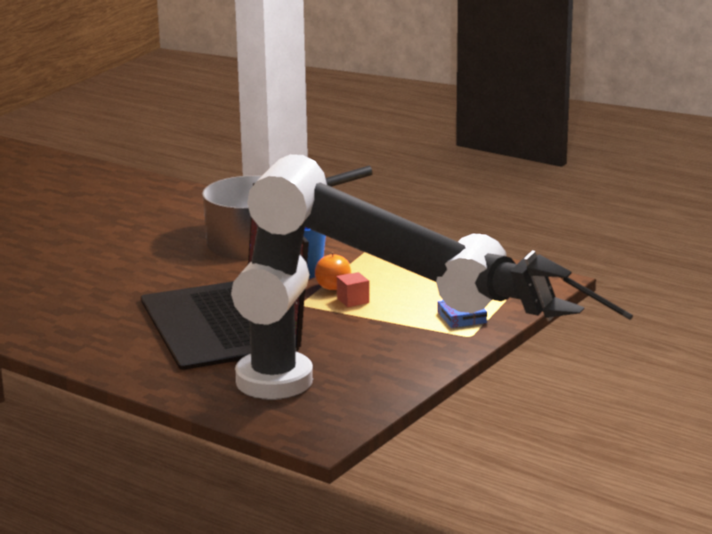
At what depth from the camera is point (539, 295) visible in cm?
258.1

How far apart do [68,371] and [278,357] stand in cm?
39.8

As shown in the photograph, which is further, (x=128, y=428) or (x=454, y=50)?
(x=454, y=50)

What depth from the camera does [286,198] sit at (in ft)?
8.358

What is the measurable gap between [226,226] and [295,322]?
1.534 ft

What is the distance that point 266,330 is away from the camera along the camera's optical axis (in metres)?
2.672

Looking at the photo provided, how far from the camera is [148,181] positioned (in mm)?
3734

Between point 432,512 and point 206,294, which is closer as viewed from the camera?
point 206,294

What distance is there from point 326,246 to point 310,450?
878 millimetres

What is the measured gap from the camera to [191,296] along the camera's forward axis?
3.070 m

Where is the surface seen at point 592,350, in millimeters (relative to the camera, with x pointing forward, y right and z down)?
(4304, 647, 228)

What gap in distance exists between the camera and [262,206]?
8.415 ft

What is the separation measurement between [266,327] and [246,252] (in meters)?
0.621

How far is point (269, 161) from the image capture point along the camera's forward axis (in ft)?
14.042

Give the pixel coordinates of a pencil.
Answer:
[598,297]

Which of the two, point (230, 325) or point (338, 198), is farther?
point (230, 325)

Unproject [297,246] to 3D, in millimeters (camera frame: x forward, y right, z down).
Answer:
(2623, -97, -35)

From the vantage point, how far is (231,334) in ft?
9.553
